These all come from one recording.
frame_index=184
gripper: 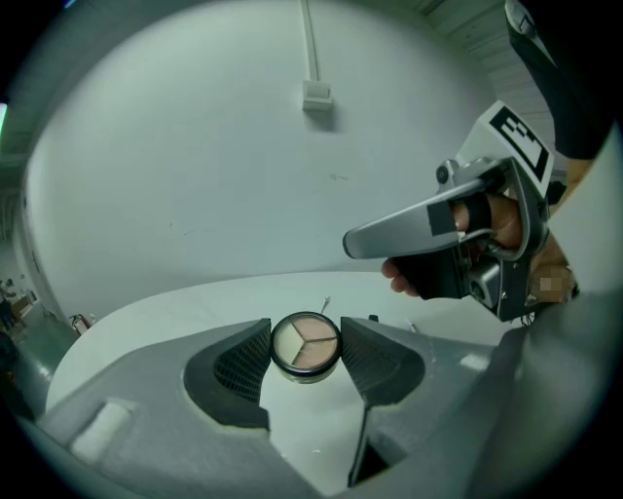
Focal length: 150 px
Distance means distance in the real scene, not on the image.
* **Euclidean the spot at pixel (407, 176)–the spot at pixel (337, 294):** 520 millimeters
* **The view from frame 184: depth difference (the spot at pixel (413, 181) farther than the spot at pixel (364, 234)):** 391 millimeters
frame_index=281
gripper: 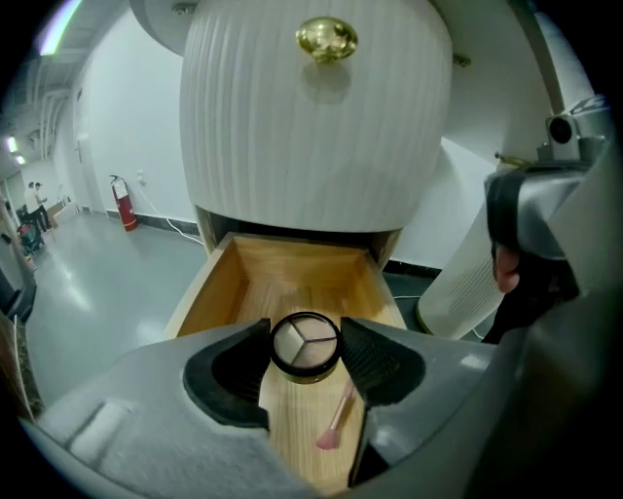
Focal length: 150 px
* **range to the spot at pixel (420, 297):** 676 millimeters
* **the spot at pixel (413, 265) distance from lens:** 769 millimeters
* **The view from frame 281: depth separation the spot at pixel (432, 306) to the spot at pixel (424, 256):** 217 millimeters
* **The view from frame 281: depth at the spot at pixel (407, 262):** 771 millimeters
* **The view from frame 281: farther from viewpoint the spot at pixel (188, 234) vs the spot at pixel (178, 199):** the spot at pixel (188, 234)
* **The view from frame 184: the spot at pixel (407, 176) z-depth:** 483 millimeters
